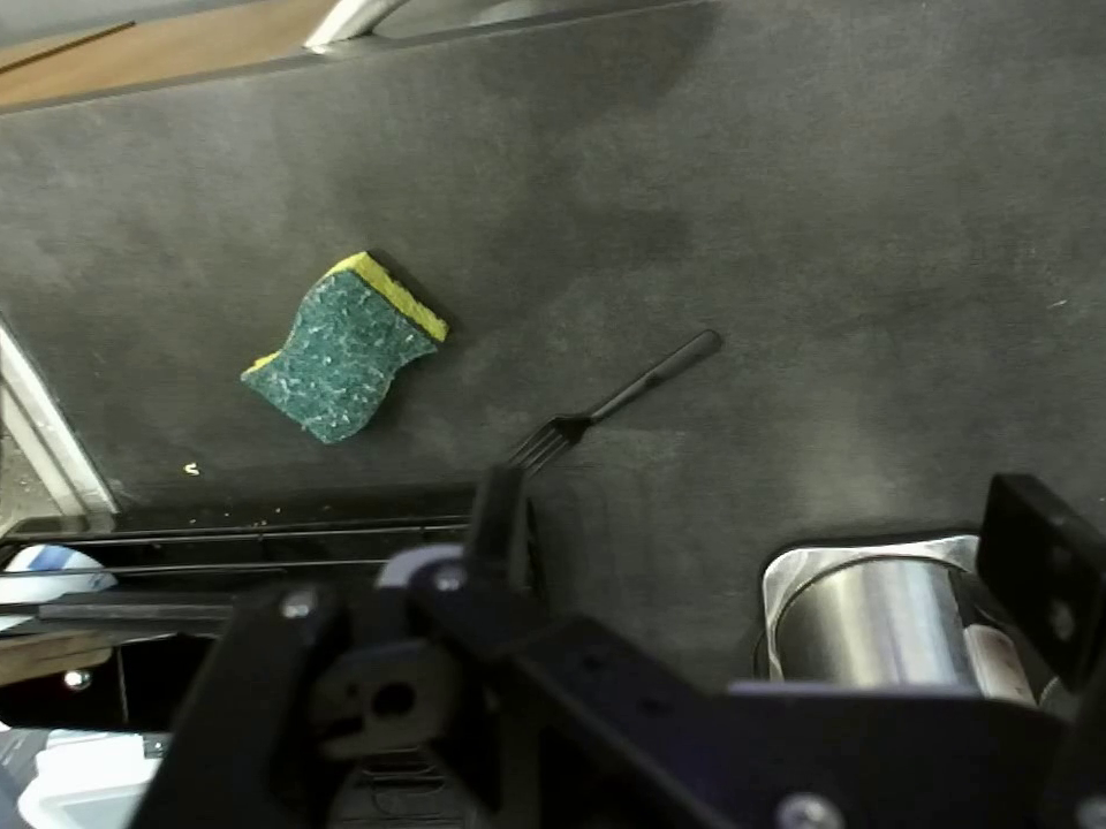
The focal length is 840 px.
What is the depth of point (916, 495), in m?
0.56
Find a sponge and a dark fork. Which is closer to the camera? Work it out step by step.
Sponge: pixel (363, 329), depth ≈ 49.1 cm
Dark fork: pixel (558, 435), depth ≈ 54.7 cm
Compare the depths: 49.1 < 54.7
Closer: sponge
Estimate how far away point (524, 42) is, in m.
0.42
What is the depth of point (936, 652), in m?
0.52
